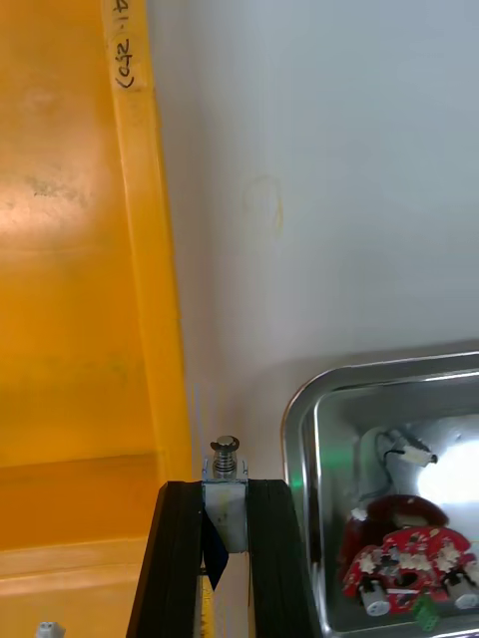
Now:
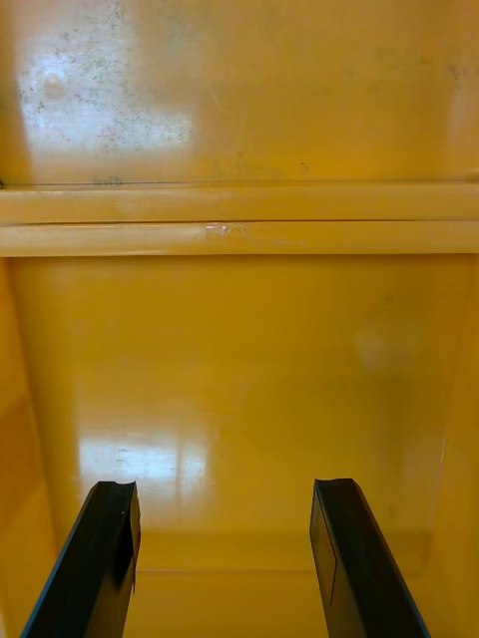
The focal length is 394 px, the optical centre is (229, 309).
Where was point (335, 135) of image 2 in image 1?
[22, 429]
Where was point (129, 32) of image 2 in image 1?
out of view
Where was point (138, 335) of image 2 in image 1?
out of view
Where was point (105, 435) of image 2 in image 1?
out of view
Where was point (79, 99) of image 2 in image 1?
out of view
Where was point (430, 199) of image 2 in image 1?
[40, 556]
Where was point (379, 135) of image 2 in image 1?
[63, 426]
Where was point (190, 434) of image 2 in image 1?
out of view
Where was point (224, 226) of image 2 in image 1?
out of view
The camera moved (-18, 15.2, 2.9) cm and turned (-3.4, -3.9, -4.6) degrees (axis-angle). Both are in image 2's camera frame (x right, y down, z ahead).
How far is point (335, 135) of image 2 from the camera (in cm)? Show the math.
Match in image 1: (22, 429)
Lens distortion: small
With the camera's turn undone = (22, 429) rotated by (3.4, 3.9, 4.6) degrees = (50, 385)
Parallax in x = 50 - 335 = -285 px
Pixels from centre = 50 - 229 = -179 px
Depth = (focal length * move right - pixels from centre * move ahead) / parallax = (394 * (-18) - (-179) * 2.9) / (-285) = (-7092 - (-519.1)) / (-285) = -6572.9 / (-285) = 23.1 cm
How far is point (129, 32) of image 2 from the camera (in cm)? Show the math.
Match in image 1: out of view, so can't triangulate
Depth by eye: about 21.5 cm
